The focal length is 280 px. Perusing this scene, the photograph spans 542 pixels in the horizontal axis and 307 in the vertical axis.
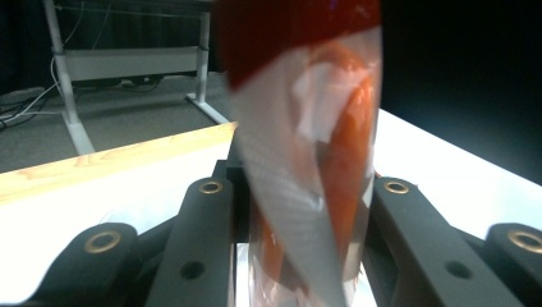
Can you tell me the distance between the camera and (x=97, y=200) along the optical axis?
0.276m

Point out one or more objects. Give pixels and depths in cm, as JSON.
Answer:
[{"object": "bag", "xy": [320, 159], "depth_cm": 6.8}]

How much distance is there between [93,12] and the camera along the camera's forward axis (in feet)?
5.014

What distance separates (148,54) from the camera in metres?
1.628

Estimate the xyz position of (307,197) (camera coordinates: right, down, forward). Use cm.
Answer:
(0.9, 1.1, 6.8)

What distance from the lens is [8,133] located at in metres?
1.350

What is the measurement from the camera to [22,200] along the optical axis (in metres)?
0.260

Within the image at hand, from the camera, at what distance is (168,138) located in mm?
421

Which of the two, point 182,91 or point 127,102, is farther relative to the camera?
point 182,91

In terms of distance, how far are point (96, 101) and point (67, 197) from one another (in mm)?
1791

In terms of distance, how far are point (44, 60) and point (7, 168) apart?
810mm

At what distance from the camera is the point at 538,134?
0.508m

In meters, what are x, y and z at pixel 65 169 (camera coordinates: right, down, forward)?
(-0.242, 0.019, 0.325)

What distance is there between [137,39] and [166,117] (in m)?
0.531

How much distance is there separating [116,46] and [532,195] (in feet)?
6.578

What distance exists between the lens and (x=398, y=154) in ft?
1.590

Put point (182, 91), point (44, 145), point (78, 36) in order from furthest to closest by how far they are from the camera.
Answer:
point (182, 91) → point (78, 36) → point (44, 145)
